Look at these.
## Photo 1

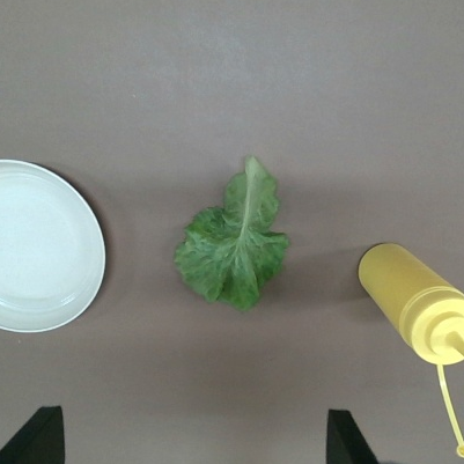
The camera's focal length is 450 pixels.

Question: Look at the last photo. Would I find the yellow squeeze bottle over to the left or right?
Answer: Right

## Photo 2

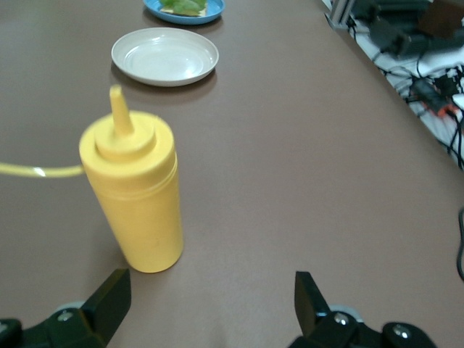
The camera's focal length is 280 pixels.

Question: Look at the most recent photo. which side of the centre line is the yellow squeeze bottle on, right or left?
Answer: Left

